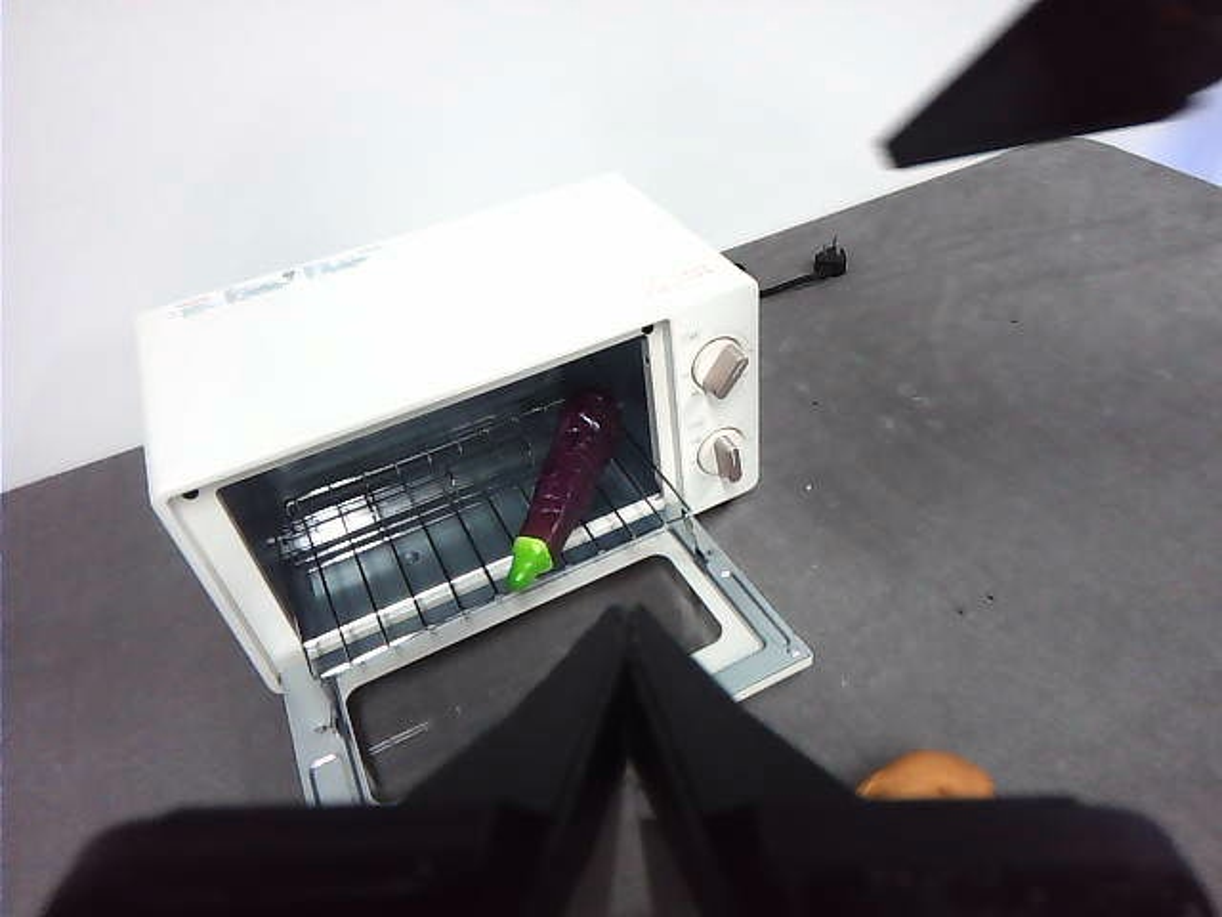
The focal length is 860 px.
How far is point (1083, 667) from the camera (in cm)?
53.5
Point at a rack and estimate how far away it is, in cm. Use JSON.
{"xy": [392, 549], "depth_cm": 63.6}
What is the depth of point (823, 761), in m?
0.510
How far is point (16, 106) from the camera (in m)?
0.631
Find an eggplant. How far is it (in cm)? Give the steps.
Position in the image: (587, 434)
Edge pixels: (537, 484), (589, 502)
Apparent span = √((589 − 537)² + (502 − 484)²) = 55 px
Real span ≈ 3.5 cm
Distance = focal length × real span / apparent span = 860 × 3.5 / 55 = 54.7 cm
